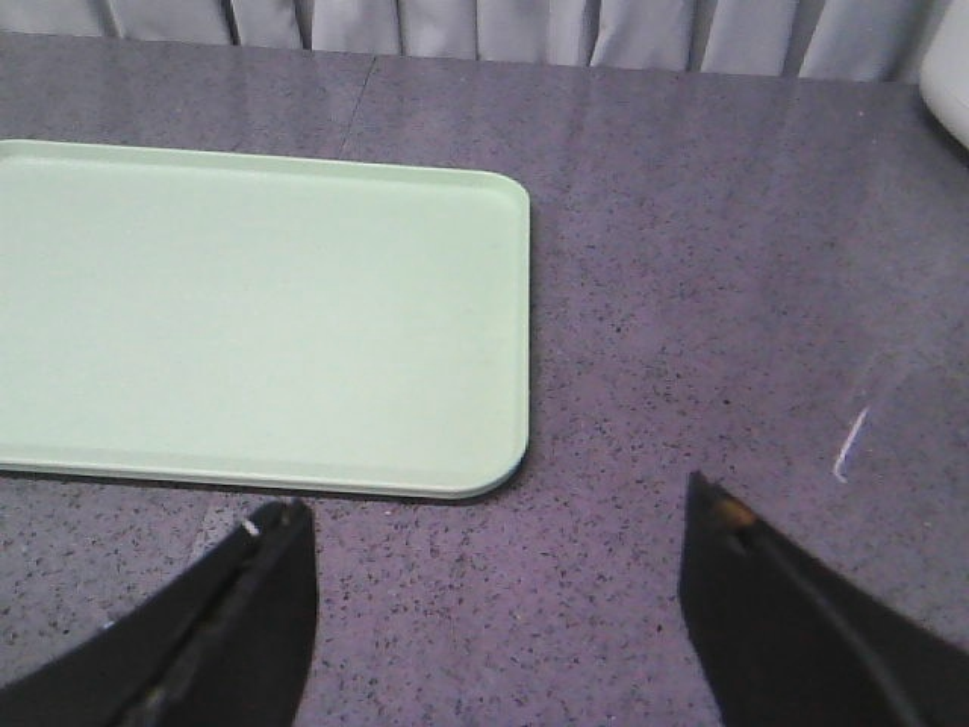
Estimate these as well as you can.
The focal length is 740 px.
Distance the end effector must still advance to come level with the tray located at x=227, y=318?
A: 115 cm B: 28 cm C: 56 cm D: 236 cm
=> B: 28 cm
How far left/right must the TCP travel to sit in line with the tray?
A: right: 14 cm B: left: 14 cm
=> B: left: 14 cm
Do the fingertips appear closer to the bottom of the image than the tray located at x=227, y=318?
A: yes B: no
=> A: yes
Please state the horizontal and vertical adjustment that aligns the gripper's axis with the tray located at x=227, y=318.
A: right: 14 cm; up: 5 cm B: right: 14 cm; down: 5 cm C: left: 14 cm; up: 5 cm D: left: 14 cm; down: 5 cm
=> D: left: 14 cm; down: 5 cm
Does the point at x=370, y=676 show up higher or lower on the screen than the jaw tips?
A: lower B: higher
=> A: lower
